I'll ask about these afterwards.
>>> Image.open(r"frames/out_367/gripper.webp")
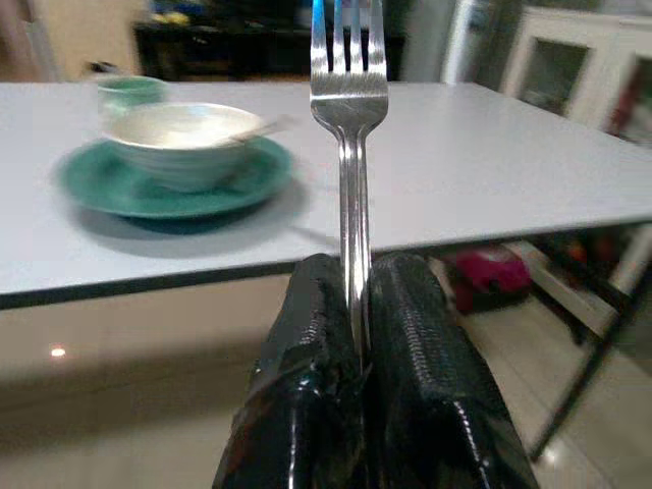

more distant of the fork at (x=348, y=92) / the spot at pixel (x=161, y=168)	The spot at pixel (x=161, y=168).
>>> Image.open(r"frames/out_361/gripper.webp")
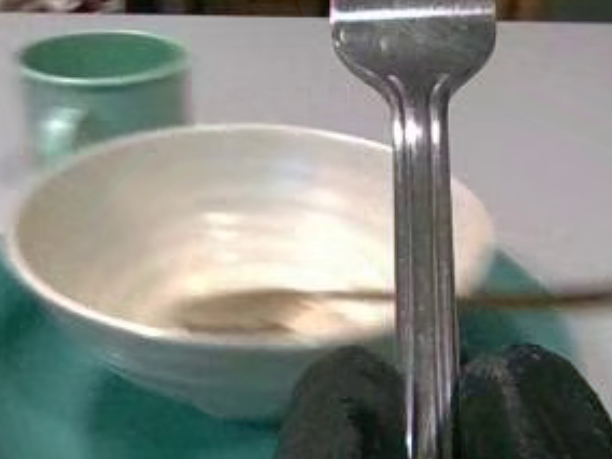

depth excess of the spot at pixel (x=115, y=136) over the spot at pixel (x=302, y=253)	8.1 centimeters.
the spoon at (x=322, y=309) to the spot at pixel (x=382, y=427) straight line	22.7 centimeters.
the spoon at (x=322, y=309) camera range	30.4 centimeters.
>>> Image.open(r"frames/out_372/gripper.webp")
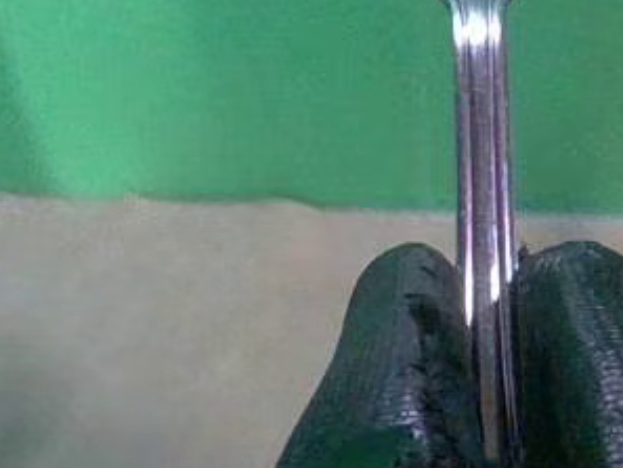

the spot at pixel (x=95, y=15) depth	35.4 centimeters.
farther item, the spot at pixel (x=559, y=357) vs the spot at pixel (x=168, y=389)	The spot at pixel (x=168, y=389).
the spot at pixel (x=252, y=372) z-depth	32.4 centimeters.
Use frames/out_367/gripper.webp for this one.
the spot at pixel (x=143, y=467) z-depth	82.4 centimeters.
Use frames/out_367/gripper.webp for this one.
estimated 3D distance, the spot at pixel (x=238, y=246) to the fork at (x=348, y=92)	25.0 centimeters.
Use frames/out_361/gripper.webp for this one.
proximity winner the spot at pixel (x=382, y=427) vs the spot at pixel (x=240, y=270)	The spot at pixel (x=382, y=427).
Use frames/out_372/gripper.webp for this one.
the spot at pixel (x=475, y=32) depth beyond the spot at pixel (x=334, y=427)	4.7 centimeters.
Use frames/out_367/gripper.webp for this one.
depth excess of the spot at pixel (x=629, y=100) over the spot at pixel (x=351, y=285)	91.1 centimeters.
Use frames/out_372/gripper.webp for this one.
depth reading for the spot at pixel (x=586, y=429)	6.3 centimeters.
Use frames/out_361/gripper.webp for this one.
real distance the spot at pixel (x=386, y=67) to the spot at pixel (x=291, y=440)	6.6 centimeters.
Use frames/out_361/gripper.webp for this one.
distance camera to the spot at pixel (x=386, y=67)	12.5 centimeters.
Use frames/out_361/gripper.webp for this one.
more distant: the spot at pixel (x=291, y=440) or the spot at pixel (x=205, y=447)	The spot at pixel (x=205, y=447).
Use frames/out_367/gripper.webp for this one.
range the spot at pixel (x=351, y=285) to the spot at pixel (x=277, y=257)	26.0 centimeters.
